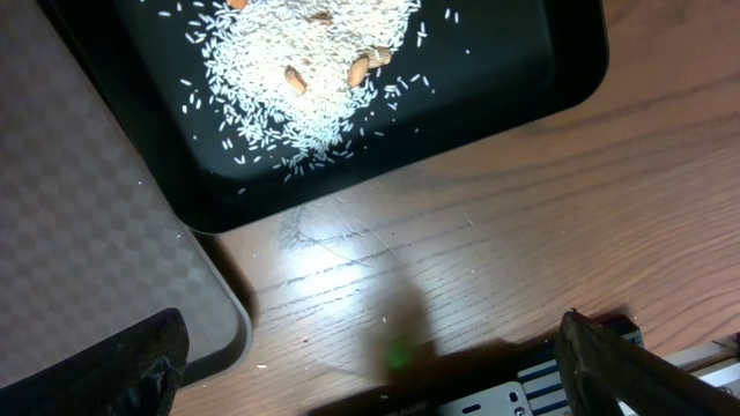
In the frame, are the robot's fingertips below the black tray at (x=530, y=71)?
yes
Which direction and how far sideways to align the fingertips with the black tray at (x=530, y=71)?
108 mm right
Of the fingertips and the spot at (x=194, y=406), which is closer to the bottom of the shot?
the spot at (x=194, y=406)
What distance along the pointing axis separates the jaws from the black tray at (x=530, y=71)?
192 mm
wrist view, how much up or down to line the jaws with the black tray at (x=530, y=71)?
50 mm up
